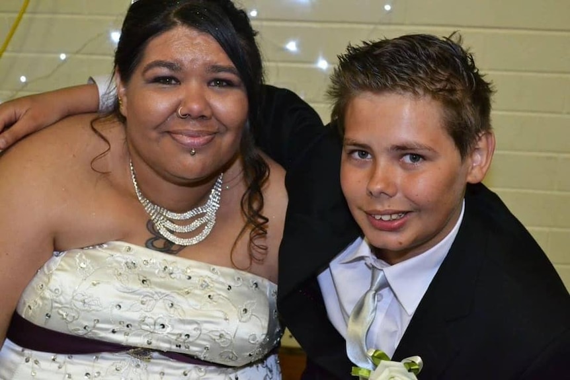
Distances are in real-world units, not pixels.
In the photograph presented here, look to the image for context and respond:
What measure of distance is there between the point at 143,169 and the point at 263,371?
22.1 inches

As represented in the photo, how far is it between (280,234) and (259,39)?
1.01 meters

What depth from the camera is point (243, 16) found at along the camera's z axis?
1727 mm

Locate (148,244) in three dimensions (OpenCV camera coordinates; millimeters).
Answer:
(-311, 125, 1730)

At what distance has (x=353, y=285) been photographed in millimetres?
1666

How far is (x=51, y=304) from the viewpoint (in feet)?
5.40

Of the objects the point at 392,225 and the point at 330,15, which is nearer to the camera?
the point at 392,225

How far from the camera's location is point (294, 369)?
8.78ft

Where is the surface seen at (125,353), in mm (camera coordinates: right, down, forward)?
(-356, 364, 1690)

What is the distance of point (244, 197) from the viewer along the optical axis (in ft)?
6.04

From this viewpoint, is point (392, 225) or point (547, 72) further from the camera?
point (547, 72)

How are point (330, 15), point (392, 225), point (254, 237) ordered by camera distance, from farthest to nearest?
point (330, 15) → point (254, 237) → point (392, 225)

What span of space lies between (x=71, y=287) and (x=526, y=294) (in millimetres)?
942

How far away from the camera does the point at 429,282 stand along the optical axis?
1.57 meters

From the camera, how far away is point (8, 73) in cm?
271

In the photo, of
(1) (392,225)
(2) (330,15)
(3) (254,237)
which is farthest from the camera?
(2) (330,15)

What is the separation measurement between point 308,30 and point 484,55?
61 cm

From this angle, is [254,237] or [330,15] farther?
[330,15]

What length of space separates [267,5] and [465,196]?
1.23 meters

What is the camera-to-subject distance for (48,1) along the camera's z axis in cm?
264

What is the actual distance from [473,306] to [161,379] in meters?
0.71

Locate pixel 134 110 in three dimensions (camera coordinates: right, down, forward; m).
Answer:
(-0.33, -0.17, 1.65)

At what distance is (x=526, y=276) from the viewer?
1438mm
